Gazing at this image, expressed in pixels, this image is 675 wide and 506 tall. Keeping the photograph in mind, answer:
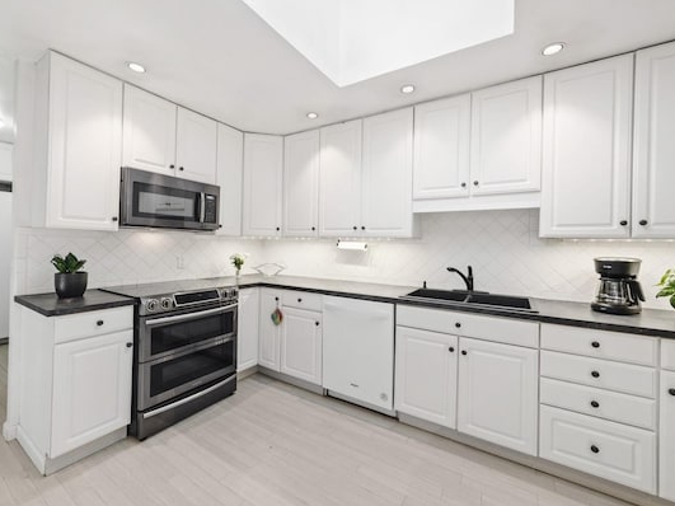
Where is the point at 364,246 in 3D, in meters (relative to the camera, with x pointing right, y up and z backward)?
(0.25, 0.06, -3.19)

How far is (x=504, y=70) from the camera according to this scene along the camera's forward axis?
222 centimetres

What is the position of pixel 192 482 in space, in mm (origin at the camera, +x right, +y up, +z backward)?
(-815, -1287, -1794)

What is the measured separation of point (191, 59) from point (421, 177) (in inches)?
71.7

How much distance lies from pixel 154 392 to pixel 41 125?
189cm

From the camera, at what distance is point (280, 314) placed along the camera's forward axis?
3.06 m

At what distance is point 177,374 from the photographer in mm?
2350

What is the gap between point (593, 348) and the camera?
1.82 metres

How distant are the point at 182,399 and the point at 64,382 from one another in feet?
2.54

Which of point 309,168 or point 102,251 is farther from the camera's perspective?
point 309,168

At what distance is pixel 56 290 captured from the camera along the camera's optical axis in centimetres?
206

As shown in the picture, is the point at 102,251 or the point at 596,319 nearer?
the point at 596,319

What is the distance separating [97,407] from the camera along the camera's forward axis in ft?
6.45

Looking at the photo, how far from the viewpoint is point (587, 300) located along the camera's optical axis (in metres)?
2.34

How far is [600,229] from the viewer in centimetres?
208

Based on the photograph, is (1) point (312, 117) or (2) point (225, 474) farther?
(1) point (312, 117)

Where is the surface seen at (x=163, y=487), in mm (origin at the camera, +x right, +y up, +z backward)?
(-954, -1282, -1742)

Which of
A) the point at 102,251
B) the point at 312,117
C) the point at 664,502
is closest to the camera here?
the point at 664,502

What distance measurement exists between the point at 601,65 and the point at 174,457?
3.56 m

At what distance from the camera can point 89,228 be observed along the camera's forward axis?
7.18 ft

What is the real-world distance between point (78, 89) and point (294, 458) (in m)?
2.75

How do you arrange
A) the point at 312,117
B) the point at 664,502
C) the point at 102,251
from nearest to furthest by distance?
the point at 664,502
the point at 102,251
the point at 312,117

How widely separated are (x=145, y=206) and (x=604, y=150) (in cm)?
311
